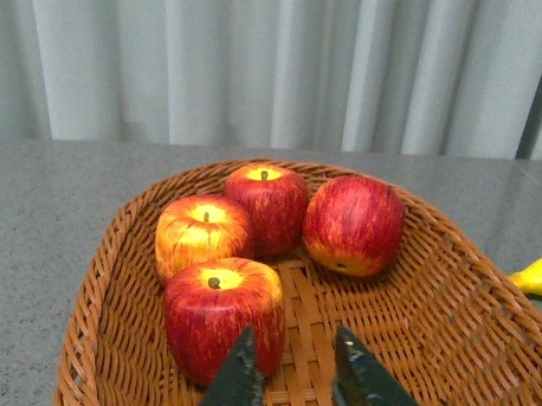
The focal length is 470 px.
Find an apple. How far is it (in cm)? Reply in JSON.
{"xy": [218, 296], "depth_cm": 24.0}
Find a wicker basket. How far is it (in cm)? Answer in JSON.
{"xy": [445, 321], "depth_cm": 29.3}
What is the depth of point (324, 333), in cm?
31.2
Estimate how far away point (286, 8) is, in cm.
57.0
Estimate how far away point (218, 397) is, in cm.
7.4
